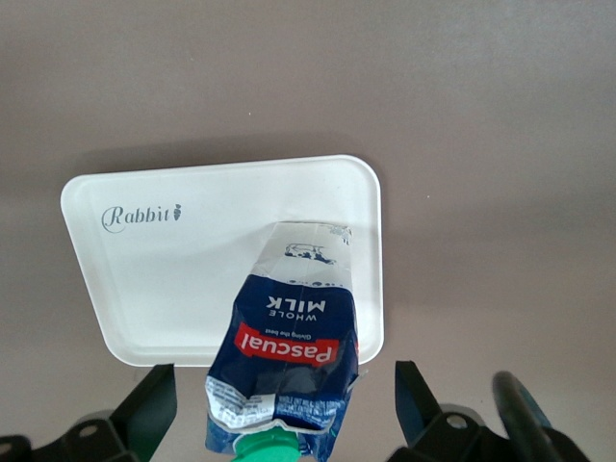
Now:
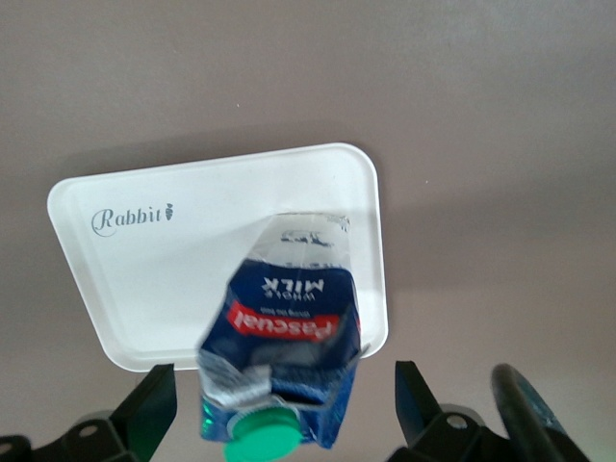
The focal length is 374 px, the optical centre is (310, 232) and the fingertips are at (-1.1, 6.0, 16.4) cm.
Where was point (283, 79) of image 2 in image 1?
[294, 91]
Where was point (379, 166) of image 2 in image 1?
[383, 180]
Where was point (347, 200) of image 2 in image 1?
[350, 211]
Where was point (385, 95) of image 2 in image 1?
[392, 111]
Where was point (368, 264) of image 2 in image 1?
[367, 274]
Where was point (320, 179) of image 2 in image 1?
[324, 189]
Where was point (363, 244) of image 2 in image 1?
[363, 255]
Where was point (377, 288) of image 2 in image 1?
[375, 299]
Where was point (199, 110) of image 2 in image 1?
[212, 116]
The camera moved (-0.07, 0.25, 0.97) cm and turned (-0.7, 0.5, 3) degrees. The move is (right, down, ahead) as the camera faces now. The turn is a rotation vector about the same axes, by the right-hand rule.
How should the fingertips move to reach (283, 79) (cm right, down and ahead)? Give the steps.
Match in image 1: (294, 91)
Lens distortion: small
Corrected for the turn = (294, 91) rotated by (0.7, -0.5, -3) degrees = (283, 87)
Parallax in y = 87 - 79 = 8 px, too small to triangulate
Estimated depth ≈ 29.9 cm
Right of the camera = (x - centre x) × depth / focal length = (283 - 310) × 29.9 / 374 = -2.2 cm
Down from the camera = (y - centre y) × depth / focal length = (79 - 232) × 29.9 / 374 = -12.2 cm
From the fingertips = (right, down, depth) - fingertips = (-2.2, -12.2, 29.9) - (-1.1, 6.0, 16.4) = (-1.1, -18.2, 13.5) cm
Would the fingertips close on that exact spot? no
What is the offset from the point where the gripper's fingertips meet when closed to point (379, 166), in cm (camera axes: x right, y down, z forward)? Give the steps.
Match in image 1: (383, 180)
Lens distortion: small
Corrected for the turn = (383, 180) rotated by (0.7, -0.5, -3) degrees = (377, 172)
Parallax in y = 172 - 166 = 6 px, too small to triangulate
Estimated depth ≈ 31.9 cm
Right of the camera = (x - centre x) × depth / focal length = (379 - 310) × 31.9 / 374 = 5.9 cm
Down from the camera = (y - centre y) × depth / focal length = (166 - 232) × 31.9 / 374 = -5.6 cm
From the fingertips = (right, down, depth) - fingertips = (5.9, -5.6, 31.9) - (-1.1, 6.0, 16.4) = (7.0, -11.6, 15.5) cm
Would the fingertips close on that exact spot? no
